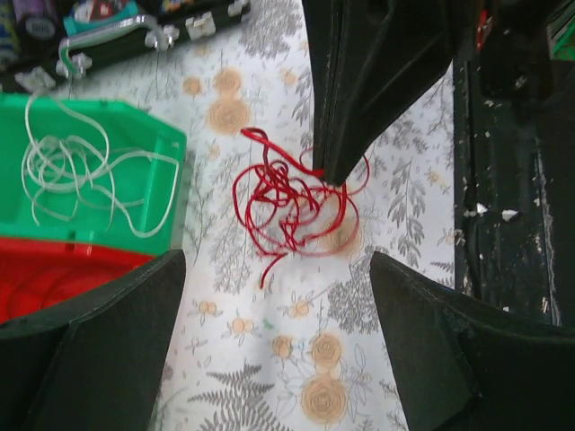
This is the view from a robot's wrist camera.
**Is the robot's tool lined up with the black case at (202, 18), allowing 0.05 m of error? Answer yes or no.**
no

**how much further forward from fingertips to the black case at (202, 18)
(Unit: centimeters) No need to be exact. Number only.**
31

